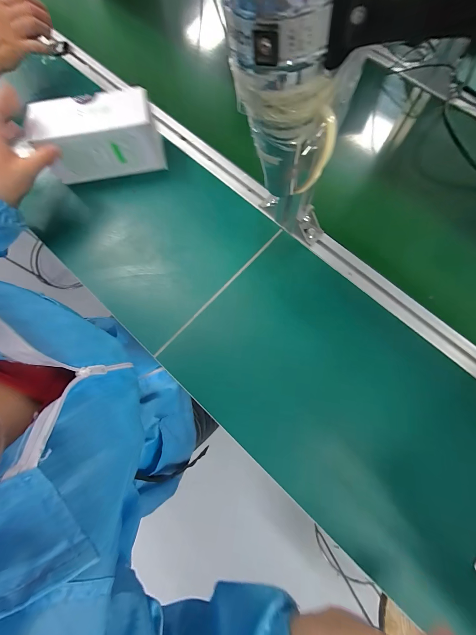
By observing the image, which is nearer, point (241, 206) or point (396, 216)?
point (241, 206)

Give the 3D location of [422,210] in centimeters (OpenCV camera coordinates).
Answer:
(41.2, -24.1, 56.6)

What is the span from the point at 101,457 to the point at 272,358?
0.997ft

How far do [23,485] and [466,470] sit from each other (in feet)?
1.643

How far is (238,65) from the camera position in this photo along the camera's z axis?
176 millimetres

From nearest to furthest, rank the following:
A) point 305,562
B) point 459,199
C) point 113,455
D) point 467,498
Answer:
point 113,455
point 467,498
point 459,199
point 305,562

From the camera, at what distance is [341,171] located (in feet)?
1.867

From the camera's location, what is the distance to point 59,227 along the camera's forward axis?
18.07 inches

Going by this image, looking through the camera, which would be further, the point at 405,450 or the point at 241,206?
the point at 241,206

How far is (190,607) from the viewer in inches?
12.49

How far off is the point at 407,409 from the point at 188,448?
0.397 meters

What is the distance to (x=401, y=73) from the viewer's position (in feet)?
1.698

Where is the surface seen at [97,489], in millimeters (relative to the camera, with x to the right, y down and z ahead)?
(-117, 143, 214)

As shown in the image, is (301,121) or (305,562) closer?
(301,121)

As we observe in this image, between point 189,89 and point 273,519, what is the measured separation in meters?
1.993

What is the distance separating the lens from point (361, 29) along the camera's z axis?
15.1 cm

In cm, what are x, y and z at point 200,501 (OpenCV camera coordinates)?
(-18.4, 89.0, 123.9)

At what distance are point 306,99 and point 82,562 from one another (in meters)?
0.313

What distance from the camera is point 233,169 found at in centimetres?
47.0

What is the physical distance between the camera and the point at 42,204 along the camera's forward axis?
0.460 m

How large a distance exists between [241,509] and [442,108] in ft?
4.975

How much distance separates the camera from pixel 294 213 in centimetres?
41.7

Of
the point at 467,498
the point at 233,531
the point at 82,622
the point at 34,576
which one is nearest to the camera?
the point at 34,576
